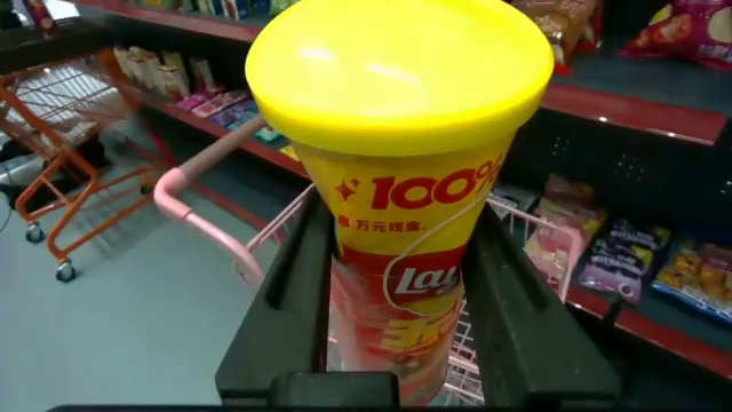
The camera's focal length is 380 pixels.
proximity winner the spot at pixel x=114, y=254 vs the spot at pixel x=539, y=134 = spot at pixel x=539, y=134
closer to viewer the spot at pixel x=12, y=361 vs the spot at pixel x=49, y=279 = spot at pixel x=12, y=361
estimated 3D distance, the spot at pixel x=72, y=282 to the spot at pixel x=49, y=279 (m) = 0.14
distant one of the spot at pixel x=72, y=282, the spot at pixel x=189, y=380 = spot at pixel x=72, y=282
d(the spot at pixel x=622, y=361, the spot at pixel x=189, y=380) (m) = 1.38
